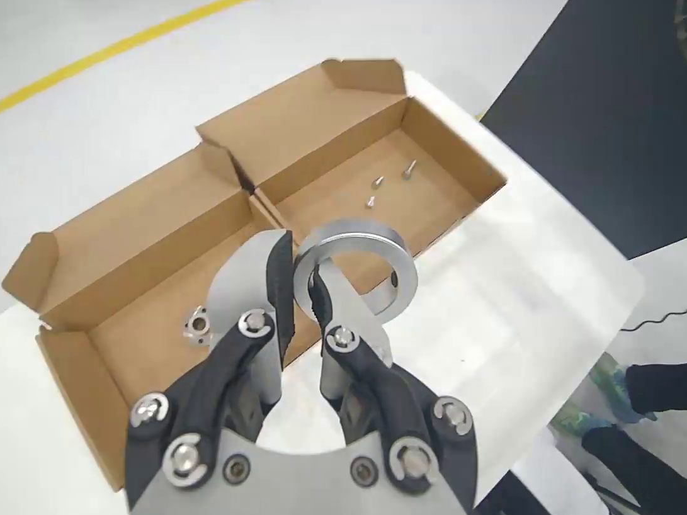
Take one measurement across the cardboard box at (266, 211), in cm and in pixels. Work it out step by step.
Actual size ≈ 65.5 cm
Edges: (55, 378), (412, 98)
Size in the image = √((412 - 55)² + (378 - 98)²) = 454 px
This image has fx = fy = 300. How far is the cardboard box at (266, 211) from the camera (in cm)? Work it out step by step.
Distance from the camera = focal length · actual size / size in the image = 300 · 65.5 / 454 = 43.3 cm
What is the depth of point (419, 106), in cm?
49.4
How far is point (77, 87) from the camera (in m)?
1.516
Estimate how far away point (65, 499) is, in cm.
35.2
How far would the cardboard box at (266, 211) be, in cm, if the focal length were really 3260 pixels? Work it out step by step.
Distance from the camera = focal length · actual size / size in the image = 3260 · 65.5 / 454 = 470.3 cm
